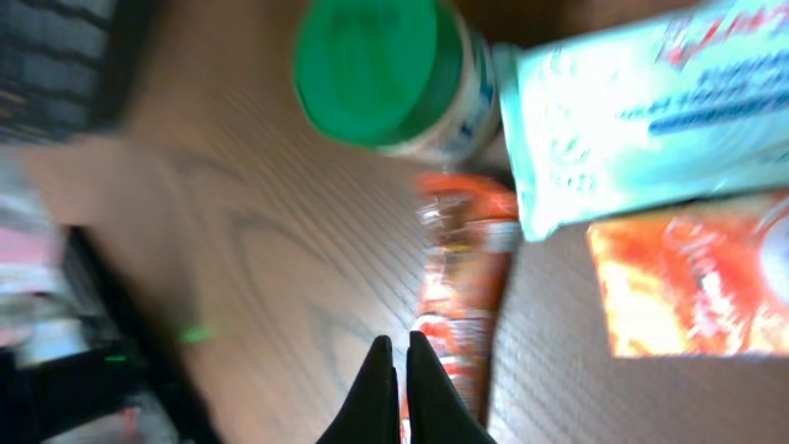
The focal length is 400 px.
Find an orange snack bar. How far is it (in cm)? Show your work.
Position in the image: (692, 259)
Edges: (688, 205), (690, 353)
Apparent span = √((690 − 688)² + (353 − 205)²) = 148 px
Physical span ≈ 5.2 cm
Distance from the camera = focal length × physical span / apparent span = 400 × 5.2 / 148 = 14.1 cm
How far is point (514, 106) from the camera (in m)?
0.171
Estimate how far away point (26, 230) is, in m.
0.752
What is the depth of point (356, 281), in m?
0.253
